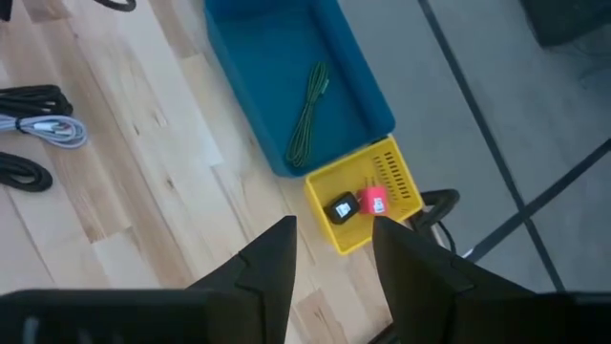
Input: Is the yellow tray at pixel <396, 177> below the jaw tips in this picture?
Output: No.
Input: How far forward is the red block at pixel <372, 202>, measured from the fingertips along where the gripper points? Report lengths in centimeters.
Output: That'd be 31.0 centimeters.
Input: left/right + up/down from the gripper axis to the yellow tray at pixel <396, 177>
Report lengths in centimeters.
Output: It's 12.2 centimeters right and 11.2 centimeters down.
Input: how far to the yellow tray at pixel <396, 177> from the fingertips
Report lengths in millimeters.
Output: Something like 378 millimeters.
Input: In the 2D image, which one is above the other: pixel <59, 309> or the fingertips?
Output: In the 2D image, the fingertips are above pixel <59, 309>.
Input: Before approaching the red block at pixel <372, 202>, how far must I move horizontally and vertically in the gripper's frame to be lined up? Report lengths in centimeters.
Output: You'd move 8.2 centimeters right and 13.9 centimeters down.
